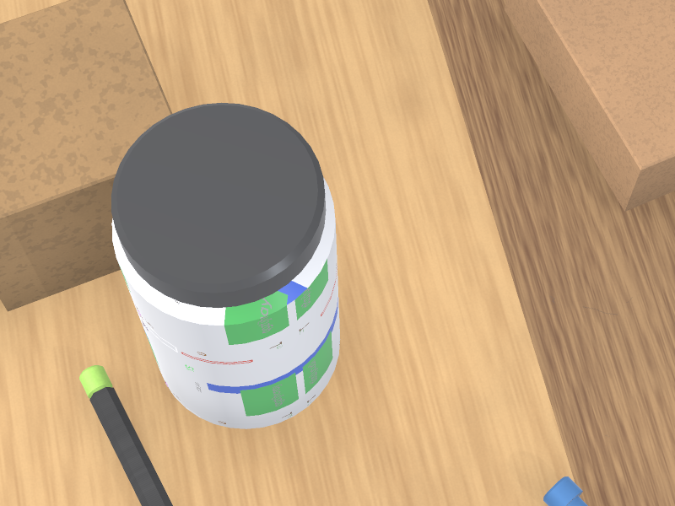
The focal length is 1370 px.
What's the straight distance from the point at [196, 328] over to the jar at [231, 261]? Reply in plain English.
approx 1.2 inches
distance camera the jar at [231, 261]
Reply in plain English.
Roughly 15.5 inches.
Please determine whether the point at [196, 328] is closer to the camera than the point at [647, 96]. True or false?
true
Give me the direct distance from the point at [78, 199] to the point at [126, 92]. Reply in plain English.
The distance is about 1.7 inches.
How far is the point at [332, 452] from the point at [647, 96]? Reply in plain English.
Around 7.1 inches.
